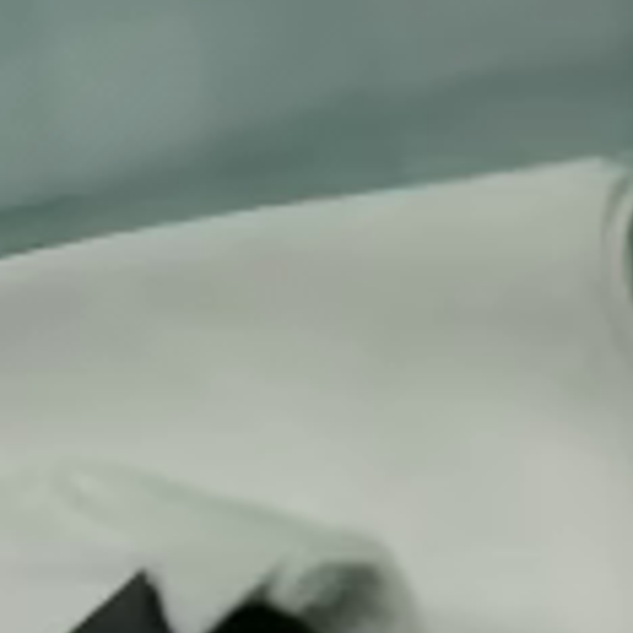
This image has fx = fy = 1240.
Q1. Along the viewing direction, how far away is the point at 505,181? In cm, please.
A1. 20.5 cm.

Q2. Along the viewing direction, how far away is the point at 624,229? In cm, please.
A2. 19.5 cm.

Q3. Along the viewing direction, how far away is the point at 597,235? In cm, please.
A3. 19.9 cm.

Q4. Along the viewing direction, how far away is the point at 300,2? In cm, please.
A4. 22.2 cm.

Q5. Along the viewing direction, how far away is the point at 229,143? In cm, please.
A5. 23.8 cm.

